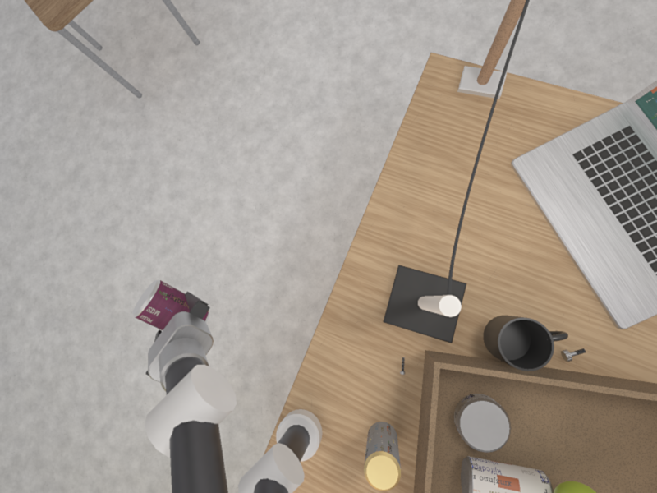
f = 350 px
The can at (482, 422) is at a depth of 57.2 centimeters.
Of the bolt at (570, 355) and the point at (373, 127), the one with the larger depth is the point at (373, 127).
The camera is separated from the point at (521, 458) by 58.7 centimeters.
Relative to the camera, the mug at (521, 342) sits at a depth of 61.2 centimeters.
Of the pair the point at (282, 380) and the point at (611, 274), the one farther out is the point at (282, 380).
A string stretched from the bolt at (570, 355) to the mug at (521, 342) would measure 7.5 centimeters.
